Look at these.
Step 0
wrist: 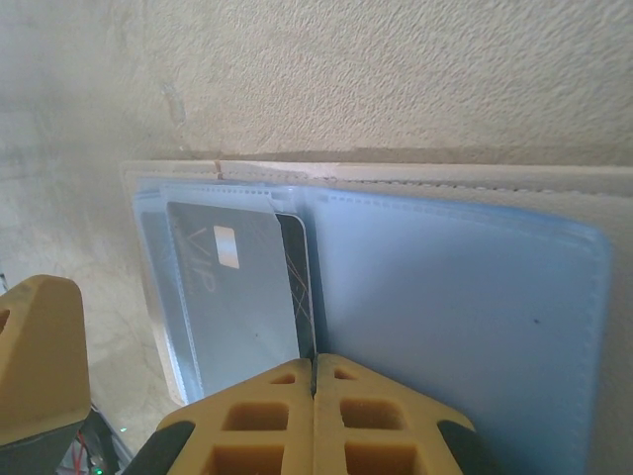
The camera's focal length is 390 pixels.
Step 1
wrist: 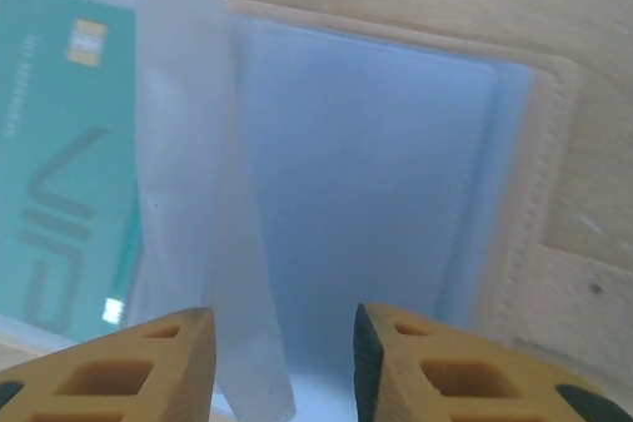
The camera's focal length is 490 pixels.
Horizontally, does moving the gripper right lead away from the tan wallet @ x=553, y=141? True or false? False
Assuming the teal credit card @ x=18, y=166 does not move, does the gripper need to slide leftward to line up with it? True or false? True
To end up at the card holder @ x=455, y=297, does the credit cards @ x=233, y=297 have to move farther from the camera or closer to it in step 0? Closer
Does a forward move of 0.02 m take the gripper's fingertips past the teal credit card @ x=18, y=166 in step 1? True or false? False
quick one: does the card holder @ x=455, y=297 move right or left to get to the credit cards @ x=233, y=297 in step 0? Left
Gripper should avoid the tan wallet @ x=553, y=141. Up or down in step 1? Down
